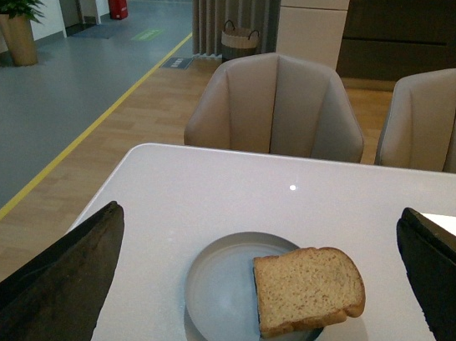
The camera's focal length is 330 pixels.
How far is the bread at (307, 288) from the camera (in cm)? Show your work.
True span: about 13.3 cm
Endpoints: (257, 298), (360, 278)
Span in pixels = sqrt((360 - 257)^2 + (298 - 278)^2) = 105 px
Distance = focal length * true span / span in pixels = 330 * 13.3 / 105 = 41.8 cm
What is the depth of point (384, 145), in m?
0.833
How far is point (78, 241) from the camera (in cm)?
7.8
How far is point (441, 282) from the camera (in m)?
0.081
